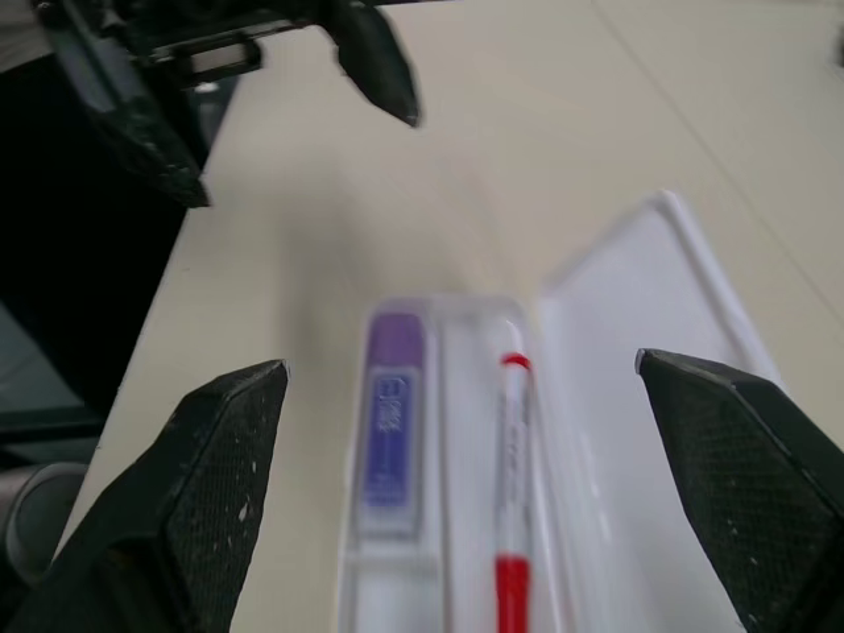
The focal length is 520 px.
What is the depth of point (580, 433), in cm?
24.2
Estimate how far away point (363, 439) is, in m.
0.252
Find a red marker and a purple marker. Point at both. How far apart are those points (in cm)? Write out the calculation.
Red marker: at (514, 427), depth ≈ 25.2 cm
Purple marker: at (388, 497), depth ≈ 23.3 cm
Gap in the image plane ≈ 6.7 cm
Depth gap = 25.2 − 23.3 = 1.9 cm
Straight-line distance = √(gap in the image plane² + depth gap²) = √(6.7² + 1.9²) = 7.0 cm
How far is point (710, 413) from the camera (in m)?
0.078
